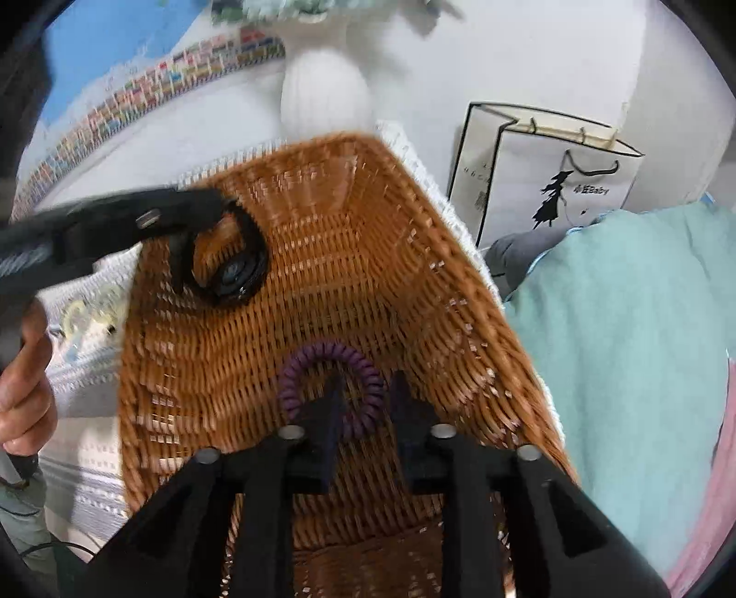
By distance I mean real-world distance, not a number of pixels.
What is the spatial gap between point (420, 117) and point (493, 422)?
1.232ft

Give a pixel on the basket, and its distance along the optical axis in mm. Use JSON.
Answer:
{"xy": [322, 258], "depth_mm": 196}

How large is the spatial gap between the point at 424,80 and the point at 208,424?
0.42 m

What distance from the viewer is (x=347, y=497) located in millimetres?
119

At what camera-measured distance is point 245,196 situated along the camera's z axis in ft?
0.66

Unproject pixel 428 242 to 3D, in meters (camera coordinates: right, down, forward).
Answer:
(0.031, -0.032, 0.136)

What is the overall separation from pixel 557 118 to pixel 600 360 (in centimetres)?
38.8

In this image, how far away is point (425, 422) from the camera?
86mm

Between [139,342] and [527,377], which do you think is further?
[139,342]

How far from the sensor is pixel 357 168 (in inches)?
7.89

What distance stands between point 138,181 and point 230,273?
310 millimetres

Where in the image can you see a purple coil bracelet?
[372,387]

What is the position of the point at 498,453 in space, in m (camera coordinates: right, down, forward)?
(0.041, 0.045, 0.072)

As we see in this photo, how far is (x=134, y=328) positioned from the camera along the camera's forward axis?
0.12 metres

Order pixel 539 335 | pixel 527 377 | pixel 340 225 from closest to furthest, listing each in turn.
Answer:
pixel 527 377 < pixel 539 335 < pixel 340 225

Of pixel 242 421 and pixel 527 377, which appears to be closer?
pixel 527 377

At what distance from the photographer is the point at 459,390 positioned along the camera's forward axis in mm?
122

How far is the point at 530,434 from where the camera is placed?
8.6 cm

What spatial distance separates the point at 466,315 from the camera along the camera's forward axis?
11.6 cm
